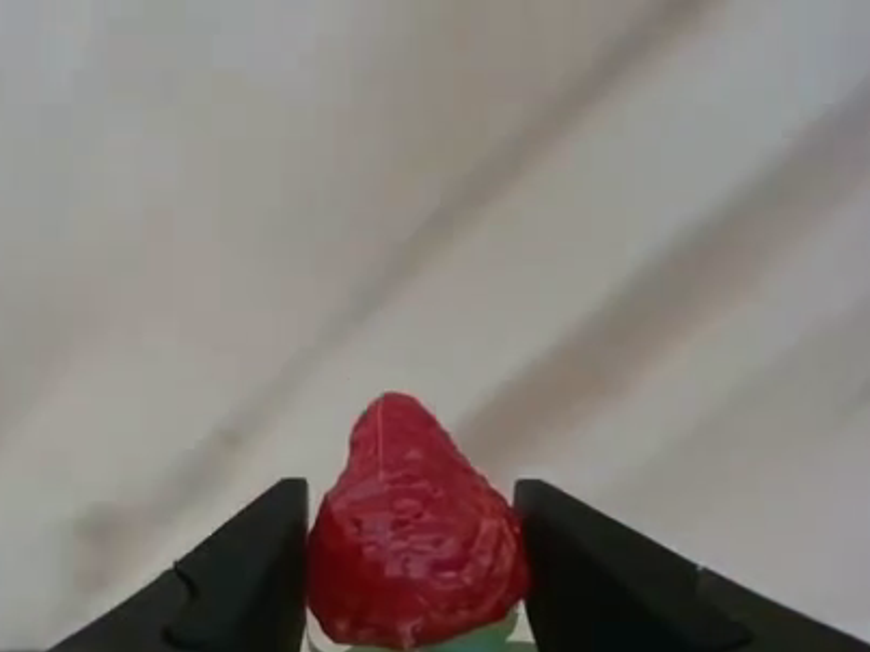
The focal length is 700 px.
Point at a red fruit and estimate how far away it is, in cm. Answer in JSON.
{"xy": [419, 575], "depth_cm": 8.7}
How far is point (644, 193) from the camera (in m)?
0.176
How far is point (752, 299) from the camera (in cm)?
18.4
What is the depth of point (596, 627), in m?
0.079
